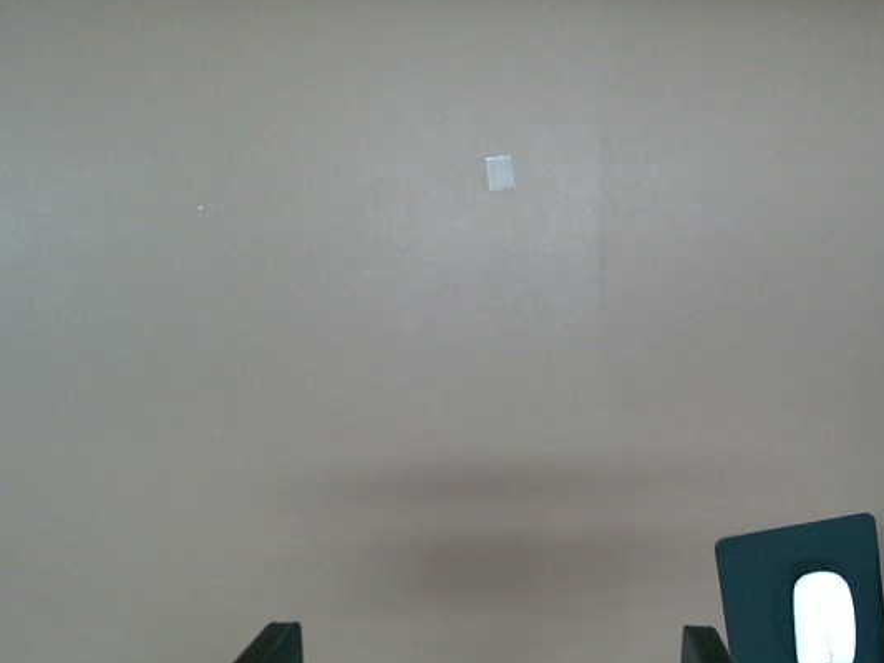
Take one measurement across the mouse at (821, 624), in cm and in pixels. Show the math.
Actual size ≈ 5.9 cm
Edges: (795, 626), (855, 622)
Size in pixels = √((855 - 795)² + (626 - 622)²) = 60 px
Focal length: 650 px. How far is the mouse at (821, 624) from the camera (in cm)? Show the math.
Distance from the camera = focal length · actual size / size in pixels = 650 · 5.9 / 60 = 63.9 cm
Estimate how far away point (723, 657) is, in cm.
13.2
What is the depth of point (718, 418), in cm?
62.1
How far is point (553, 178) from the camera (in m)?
0.591
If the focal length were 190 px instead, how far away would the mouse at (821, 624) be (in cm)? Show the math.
Distance from the camera = focal length · actual size / size in pixels = 190 · 5.9 / 60 = 18.7 cm
